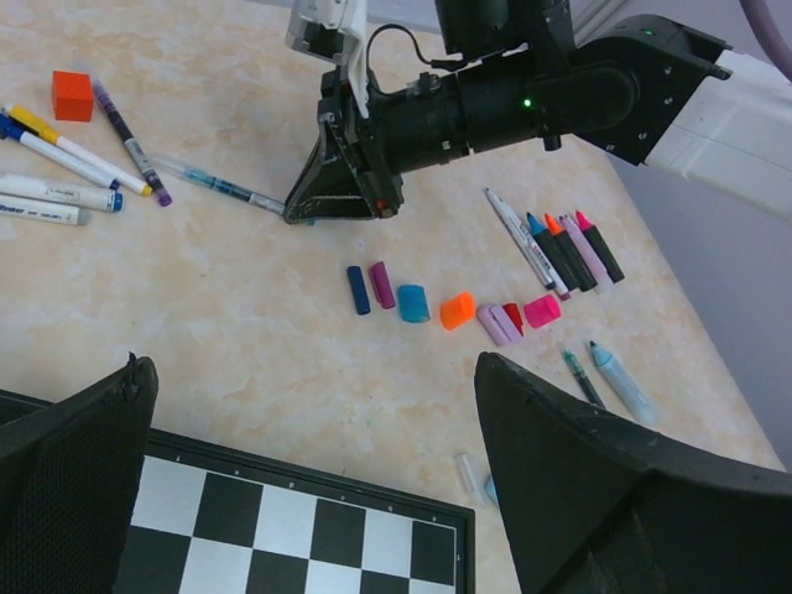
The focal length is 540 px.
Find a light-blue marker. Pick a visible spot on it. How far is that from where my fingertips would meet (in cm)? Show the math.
Where the fingertips would meet: at (319, 366), depth: about 14.9 cm
Light-blue marker: at (632, 396), depth: about 54.9 cm
Ahead = object depth - fingertip depth = 54.9 - 14.9 = 40.0 cm
Right of the fingertips: about 32.4 cm
Down from the fingertips: about 8.4 cm
Straight-line distance = sqrt(ahead^2 + right^2 + down^2) = sqrt(40.0^2 + 32.4^2 + 8.4^2) = 52.2 cm
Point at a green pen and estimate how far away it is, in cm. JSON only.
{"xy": [567, 353], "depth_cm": 54.5}
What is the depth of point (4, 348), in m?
0.32
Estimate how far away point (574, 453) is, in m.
0.09
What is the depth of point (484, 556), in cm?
40.9
